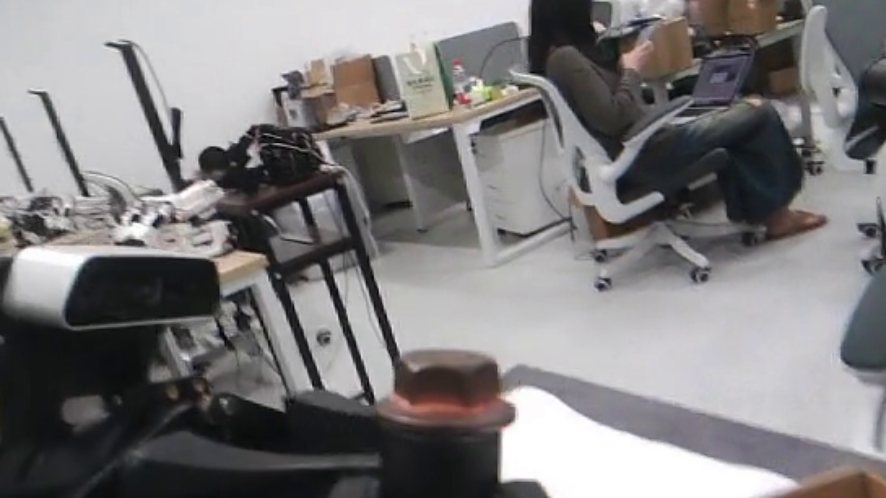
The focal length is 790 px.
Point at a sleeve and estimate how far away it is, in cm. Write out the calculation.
Position in the image: (608, 108)
Edges: (550, 78), (641, 112)
Size in the image = √((641 - 550)² + (112 - 78)²) = 97 px
True size ≈ 38.2 cm
Depth = focal length · true size / size in the image = 790 · 38.2 / 97 = 311.1 cm
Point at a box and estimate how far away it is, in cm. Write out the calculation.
Position in the image: (355, 88)
Edges: (333, 87), (375, 80)
Size in the image = √((375 - 333)² + (87 - 80)²) = 43 px
True size ≈ 25.5 cm
Depth = focal length · true size / size in the image = 790 · 25.5 / 43 = 468.5 cm
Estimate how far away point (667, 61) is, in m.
3.588
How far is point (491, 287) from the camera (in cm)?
374.7
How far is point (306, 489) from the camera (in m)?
0.194
